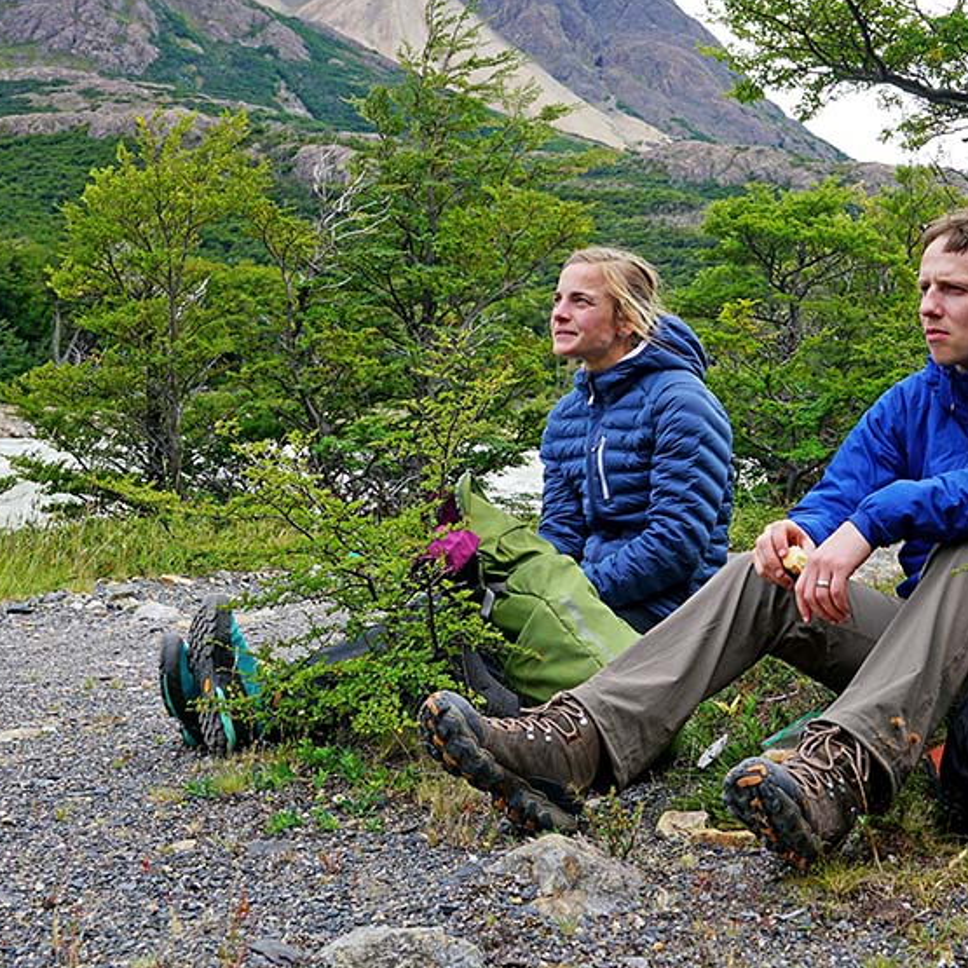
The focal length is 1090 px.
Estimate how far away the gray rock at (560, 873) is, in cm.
237.3
